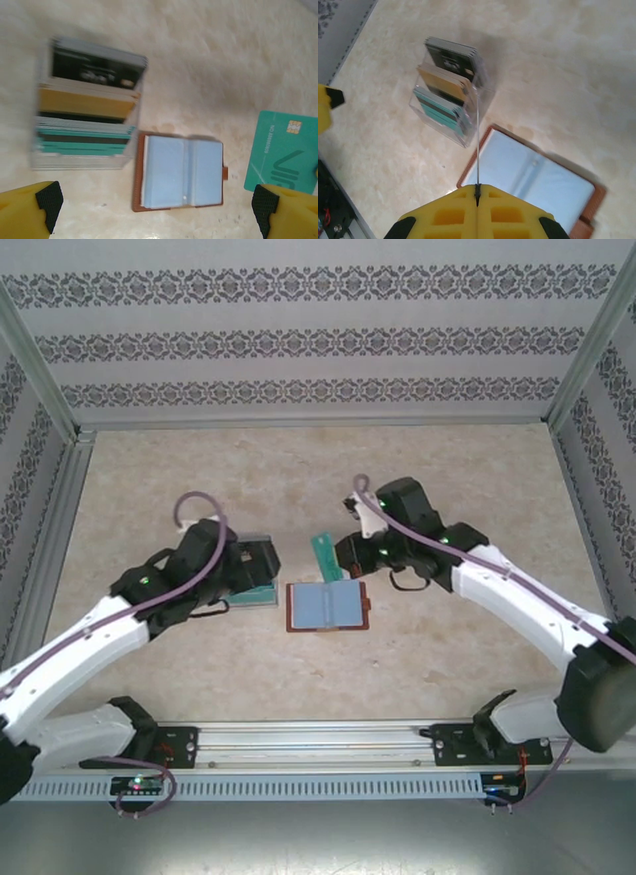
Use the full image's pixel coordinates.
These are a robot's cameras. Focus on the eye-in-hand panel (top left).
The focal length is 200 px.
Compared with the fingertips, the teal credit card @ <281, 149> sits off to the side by eleven centimetres right.
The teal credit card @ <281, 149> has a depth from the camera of seventeen centimetres.
